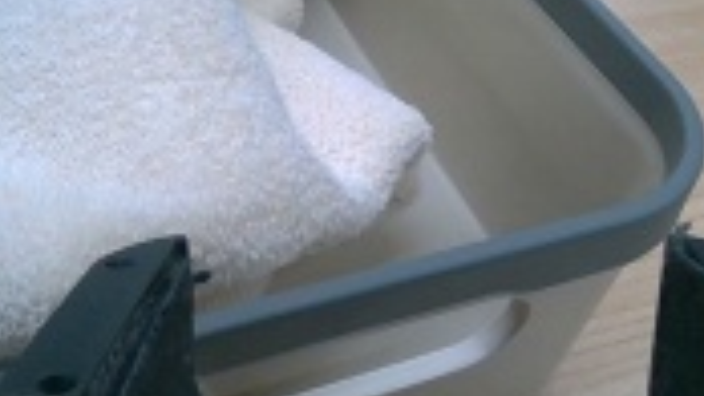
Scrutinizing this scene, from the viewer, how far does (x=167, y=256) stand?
95 mm

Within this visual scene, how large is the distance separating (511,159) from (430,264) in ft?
0.373

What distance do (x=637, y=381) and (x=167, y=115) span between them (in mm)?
164

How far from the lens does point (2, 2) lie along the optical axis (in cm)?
17.4

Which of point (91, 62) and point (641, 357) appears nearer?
point (91, 62)

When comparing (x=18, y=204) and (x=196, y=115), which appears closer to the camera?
(x=18, y=204)

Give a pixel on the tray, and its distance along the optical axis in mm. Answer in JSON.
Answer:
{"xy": [612, 147], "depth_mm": 219}

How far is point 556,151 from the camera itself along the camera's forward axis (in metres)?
0.241

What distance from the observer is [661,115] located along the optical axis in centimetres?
20.3

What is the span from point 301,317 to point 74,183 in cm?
4.4

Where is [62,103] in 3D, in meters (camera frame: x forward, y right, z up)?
(0.158, -0.052, 0.017)

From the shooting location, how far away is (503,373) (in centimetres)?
20.5

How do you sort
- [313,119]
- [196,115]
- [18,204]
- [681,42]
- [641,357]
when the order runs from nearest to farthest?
[18,204] → [196,115] → [313,119] → [641,357] → [681,42]

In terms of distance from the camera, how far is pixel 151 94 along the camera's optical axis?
16.1 cm

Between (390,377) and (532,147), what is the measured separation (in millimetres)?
96

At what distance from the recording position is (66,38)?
0.539 feet

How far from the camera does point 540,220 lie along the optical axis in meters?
0.252

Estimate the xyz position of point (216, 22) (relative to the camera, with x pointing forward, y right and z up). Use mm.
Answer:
(177, -27, 35)
